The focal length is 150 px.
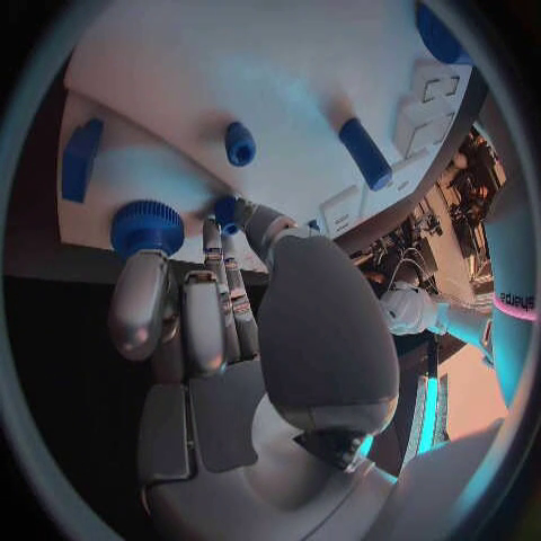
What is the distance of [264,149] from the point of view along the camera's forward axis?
78 mm

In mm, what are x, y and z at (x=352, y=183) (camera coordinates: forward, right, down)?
(141, 94, -76)

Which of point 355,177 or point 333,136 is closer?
point 333,136

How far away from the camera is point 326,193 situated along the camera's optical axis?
147mm

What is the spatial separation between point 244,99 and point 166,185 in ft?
0.213

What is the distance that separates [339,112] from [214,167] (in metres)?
0.078

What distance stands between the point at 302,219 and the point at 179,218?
0.449 feet

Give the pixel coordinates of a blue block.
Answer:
[82,159]

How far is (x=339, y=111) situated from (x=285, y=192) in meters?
0.069

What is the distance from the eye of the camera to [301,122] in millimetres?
68

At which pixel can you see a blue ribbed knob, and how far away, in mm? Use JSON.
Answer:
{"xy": [148, 229], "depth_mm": 87}

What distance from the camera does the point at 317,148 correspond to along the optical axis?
0.087 m

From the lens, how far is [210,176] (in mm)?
90

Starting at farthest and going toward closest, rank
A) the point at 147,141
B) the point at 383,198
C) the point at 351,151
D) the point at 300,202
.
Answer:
the point at 383,198 > the point at 300,202 > the point at 351,151 > the point at 147,141

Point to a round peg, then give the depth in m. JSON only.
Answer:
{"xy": [240, 143], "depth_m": 0.055}

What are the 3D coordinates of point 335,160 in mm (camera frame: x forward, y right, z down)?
(102, 55, -70)

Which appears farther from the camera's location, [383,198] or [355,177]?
[383,198]

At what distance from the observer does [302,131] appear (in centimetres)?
7.3

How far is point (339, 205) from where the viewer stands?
0.559ft

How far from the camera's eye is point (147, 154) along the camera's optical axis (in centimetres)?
5.8
